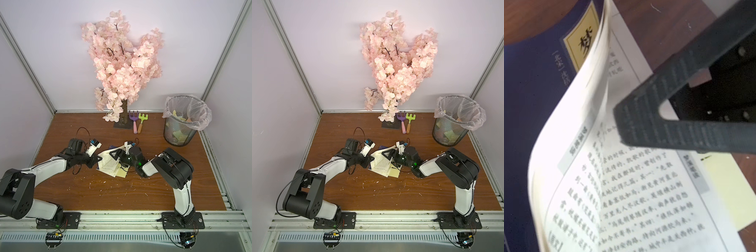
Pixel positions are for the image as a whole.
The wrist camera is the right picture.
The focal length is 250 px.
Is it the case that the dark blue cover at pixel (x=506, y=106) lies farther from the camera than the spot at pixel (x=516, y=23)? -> no
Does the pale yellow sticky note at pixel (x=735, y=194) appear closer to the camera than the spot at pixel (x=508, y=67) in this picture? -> no
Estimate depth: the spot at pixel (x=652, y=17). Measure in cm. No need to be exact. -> It's roughly 25 cm from the lens.
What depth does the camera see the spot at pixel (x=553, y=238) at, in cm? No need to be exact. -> It's about 9 cm away.
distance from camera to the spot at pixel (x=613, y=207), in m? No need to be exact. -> 0.17 m or so.
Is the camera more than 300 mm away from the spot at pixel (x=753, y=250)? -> no
